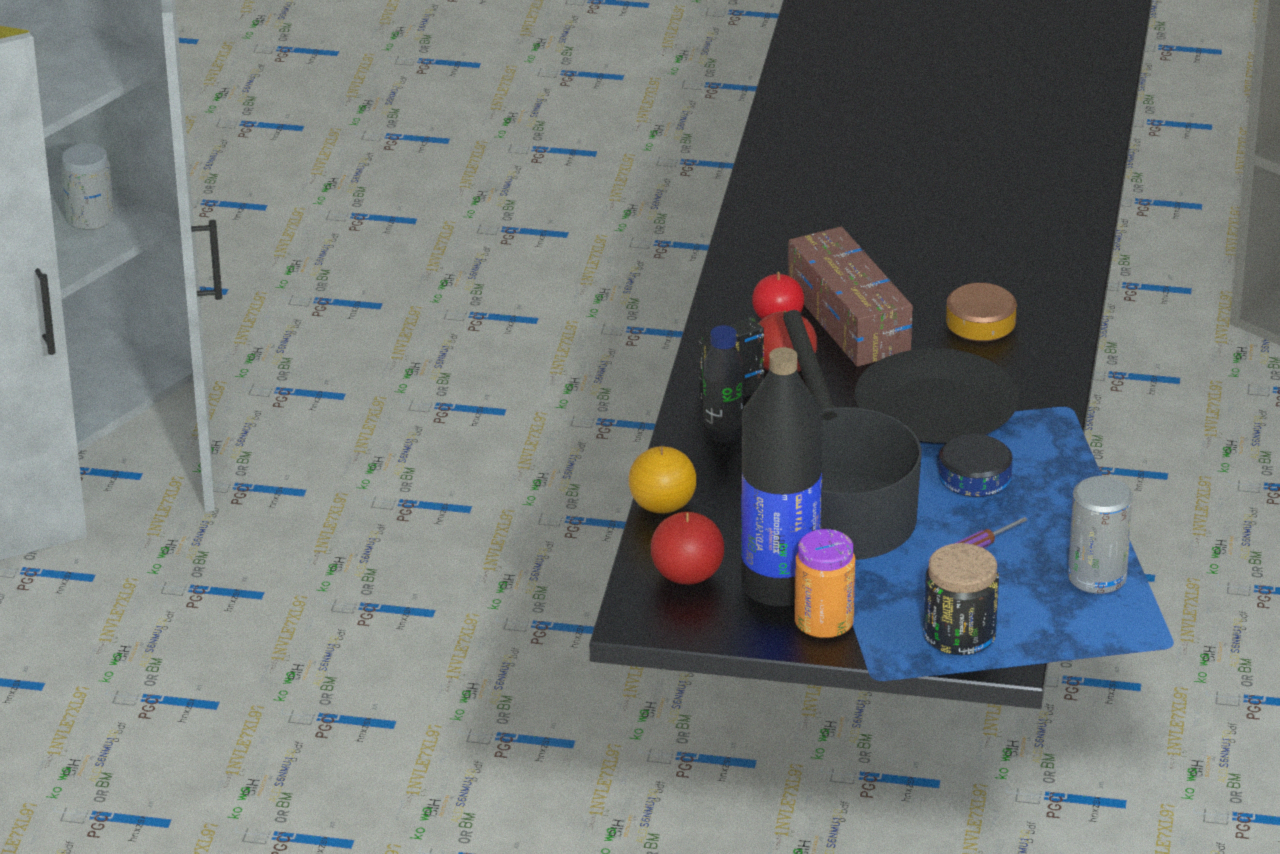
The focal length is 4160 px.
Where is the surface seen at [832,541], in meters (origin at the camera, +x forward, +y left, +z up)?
(4.576, -0.212, -0.126)

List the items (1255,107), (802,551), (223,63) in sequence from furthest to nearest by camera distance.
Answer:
1. (223,63)
2. (1255,107)
3. (802,551)

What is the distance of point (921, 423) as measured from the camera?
493.8 centimetres

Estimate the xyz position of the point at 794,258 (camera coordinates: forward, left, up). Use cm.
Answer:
(514.4, -19.1, 20.8)

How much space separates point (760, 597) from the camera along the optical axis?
466.4cm

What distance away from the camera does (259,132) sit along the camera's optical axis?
6.857 meters

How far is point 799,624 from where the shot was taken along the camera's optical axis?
15.143 ft

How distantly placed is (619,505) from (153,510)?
0.673m

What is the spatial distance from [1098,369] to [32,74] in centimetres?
172.7

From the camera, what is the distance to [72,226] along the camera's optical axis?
610.0 centimetres

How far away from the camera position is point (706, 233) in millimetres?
6597

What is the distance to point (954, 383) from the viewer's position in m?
5.005

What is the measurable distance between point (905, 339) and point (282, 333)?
1587 millimetres

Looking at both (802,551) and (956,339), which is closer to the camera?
(802,551)

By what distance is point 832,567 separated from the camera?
455.3 centimetres

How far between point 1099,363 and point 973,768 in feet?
3.199

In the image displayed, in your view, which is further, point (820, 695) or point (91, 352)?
point (91, 352)

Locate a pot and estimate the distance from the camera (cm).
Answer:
[861,464], 484.7 cm

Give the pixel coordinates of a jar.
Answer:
(825, 583)
